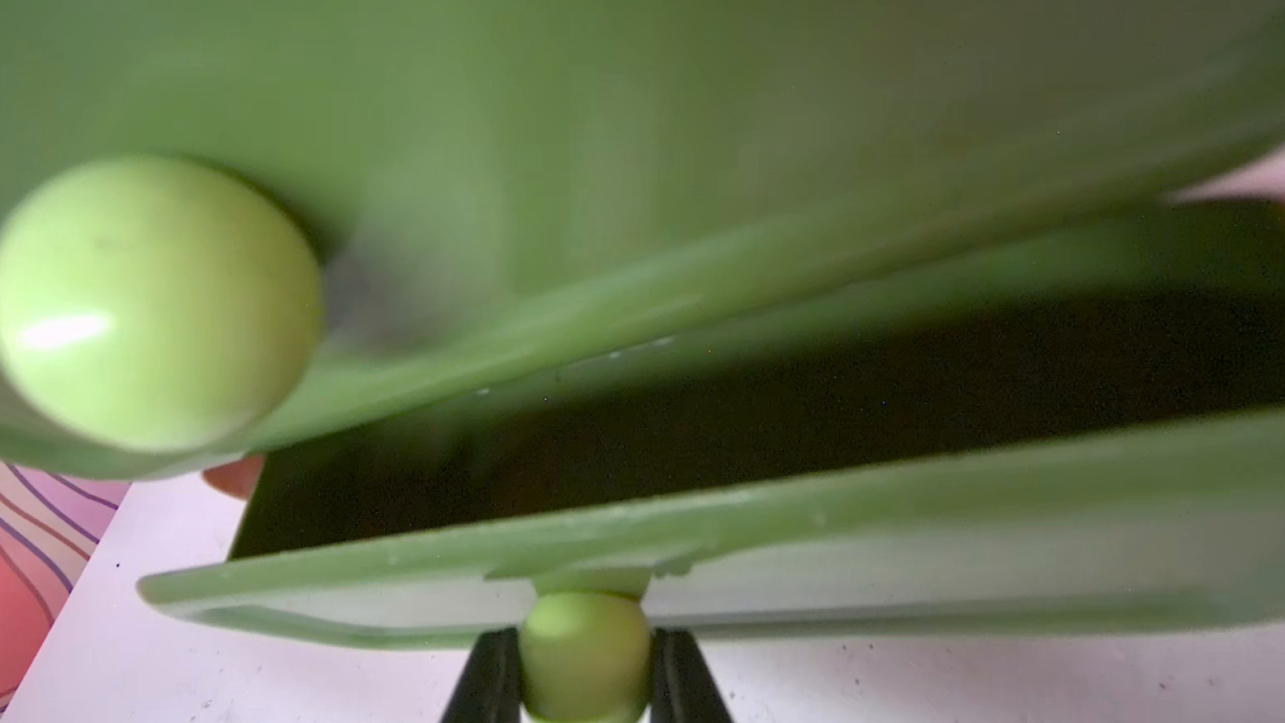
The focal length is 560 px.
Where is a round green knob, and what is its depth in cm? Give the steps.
Position in the image: (586, 633)
Edge pixels: (522, 670), (649, 670)
Span in the image = 649 - 522 = 127 px
Physical span: about 2.0 cm
Distance from the camera = focal length * physical span / span in the image = 560 * 2.0 / 127 = 8.8 cm
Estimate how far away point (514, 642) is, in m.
0.088
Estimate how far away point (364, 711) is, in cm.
25.9
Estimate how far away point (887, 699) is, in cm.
16.3
